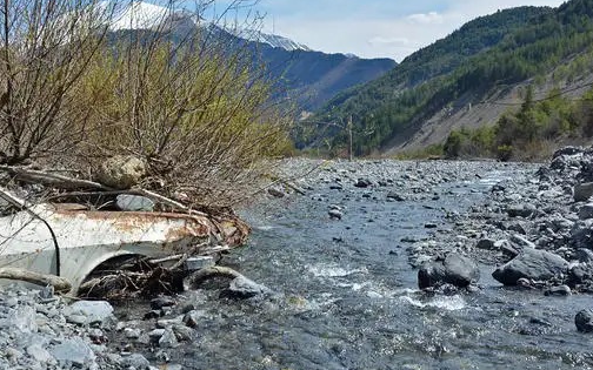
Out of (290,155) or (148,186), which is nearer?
(148,186)

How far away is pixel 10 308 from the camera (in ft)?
15.8

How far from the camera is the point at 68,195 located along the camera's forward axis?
6.94m

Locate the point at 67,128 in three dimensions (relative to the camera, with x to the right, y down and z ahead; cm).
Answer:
(-315, -77, 818)

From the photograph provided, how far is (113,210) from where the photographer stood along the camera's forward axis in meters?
7.41

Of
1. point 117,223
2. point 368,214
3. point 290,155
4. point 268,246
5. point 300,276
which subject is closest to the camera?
point 117,223

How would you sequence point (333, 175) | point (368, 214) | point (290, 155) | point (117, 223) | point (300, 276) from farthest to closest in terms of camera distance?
1. point (333, 175)
2. point (368, 214)
3. point (290, 155)
4. point (300, 276)
5. point (117, 223)

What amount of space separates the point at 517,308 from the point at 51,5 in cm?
636

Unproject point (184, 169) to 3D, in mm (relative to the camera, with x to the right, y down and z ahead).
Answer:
(-1673, -226, 9044)

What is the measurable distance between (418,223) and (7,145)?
26.1 ft

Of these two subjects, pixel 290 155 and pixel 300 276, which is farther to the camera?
pixel 290 155

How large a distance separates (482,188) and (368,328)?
53.1 feet

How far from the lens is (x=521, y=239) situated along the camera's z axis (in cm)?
965

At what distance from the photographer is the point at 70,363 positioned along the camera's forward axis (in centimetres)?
403

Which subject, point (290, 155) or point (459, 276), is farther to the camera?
point (290, 155)

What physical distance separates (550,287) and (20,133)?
664 centimetres

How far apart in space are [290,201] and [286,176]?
166 inches

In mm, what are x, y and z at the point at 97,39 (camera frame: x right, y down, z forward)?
(-2619, -1916, 7790)

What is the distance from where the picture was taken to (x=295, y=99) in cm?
1033

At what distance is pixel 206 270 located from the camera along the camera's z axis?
7.05 m

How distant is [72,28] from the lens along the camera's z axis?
24.8 feet

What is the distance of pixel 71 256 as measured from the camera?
5799mm

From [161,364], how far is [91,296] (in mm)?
1873
